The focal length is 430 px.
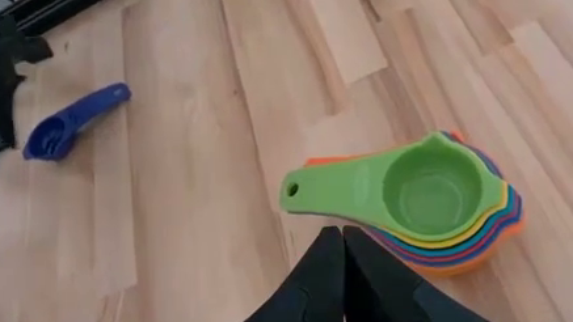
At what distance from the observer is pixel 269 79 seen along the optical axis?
0.42 meters

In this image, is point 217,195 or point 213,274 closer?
point 213,274

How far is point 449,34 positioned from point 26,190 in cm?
47.5

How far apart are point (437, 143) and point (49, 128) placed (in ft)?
1.40

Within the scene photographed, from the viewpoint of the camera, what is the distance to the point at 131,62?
1.676 feet

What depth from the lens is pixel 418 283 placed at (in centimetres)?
7.2

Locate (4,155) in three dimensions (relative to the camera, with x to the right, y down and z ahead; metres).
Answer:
(-0.346, -0.007, 0.533)

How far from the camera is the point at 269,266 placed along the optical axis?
33.6cm

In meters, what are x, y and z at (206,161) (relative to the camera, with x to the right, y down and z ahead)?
(-0.075, 0.001, 0.405)

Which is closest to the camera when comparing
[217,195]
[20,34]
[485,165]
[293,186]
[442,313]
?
[442,313]

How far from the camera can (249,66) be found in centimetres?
43.5

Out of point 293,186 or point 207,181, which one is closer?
point 293,186

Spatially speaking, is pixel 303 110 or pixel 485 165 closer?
pixel 485 165

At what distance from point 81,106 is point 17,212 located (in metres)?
0.14

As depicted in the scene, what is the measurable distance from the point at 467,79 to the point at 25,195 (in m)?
0.48

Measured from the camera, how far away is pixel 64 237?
436mm

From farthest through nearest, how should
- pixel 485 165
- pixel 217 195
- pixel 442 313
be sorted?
pixel 217 195, pixel 485 165, pixel 442 313

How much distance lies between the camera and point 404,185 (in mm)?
257

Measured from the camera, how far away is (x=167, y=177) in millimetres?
416

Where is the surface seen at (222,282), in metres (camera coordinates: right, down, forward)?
(-0.052, 0.099, 0.347)

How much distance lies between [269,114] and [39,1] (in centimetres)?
44.2

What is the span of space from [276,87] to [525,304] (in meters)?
0.27

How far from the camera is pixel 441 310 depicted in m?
0.06
